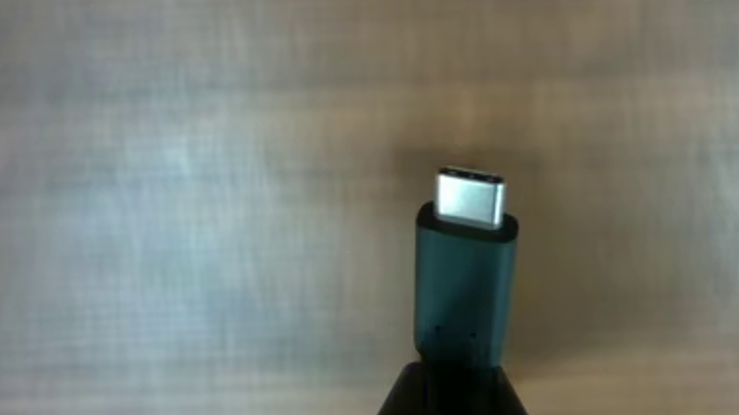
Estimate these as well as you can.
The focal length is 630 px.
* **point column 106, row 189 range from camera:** 8.7 cm
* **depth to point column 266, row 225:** 8.7 cm
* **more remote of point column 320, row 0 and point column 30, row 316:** point column 30, row 316
